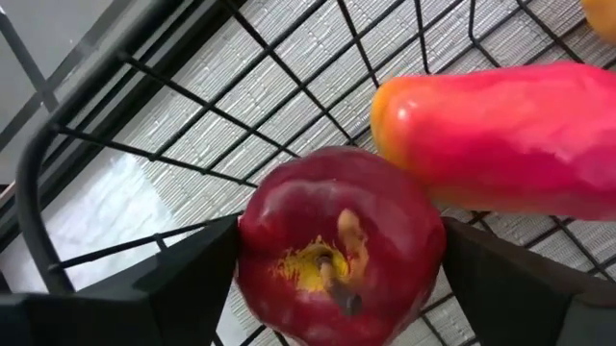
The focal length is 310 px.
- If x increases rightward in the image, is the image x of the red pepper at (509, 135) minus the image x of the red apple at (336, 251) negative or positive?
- positive
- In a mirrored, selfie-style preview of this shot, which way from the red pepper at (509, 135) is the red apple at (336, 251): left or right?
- right
